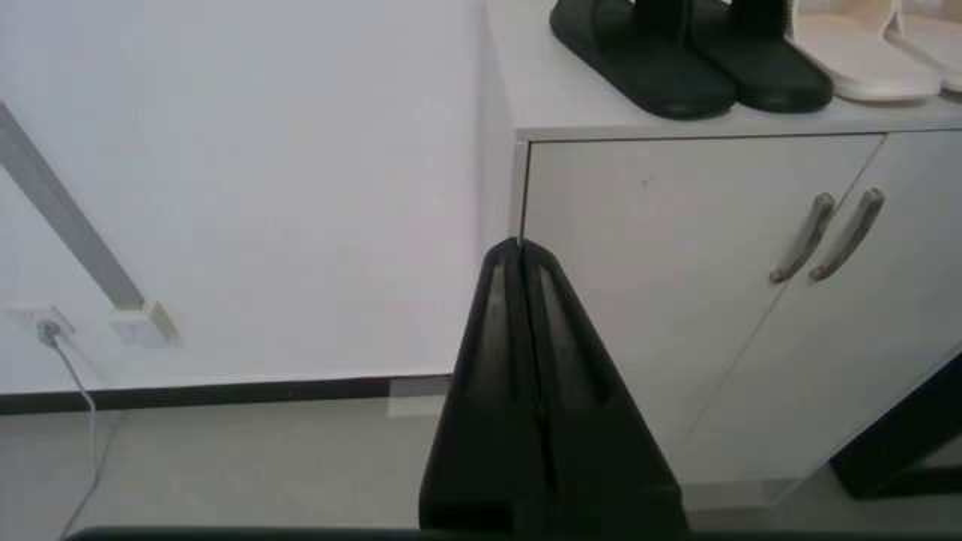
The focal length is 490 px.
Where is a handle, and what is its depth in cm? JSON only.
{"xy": [874, 197], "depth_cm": 39.4}
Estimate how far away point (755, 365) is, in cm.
58.1
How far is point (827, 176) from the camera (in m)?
0.388
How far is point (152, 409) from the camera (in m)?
1.037
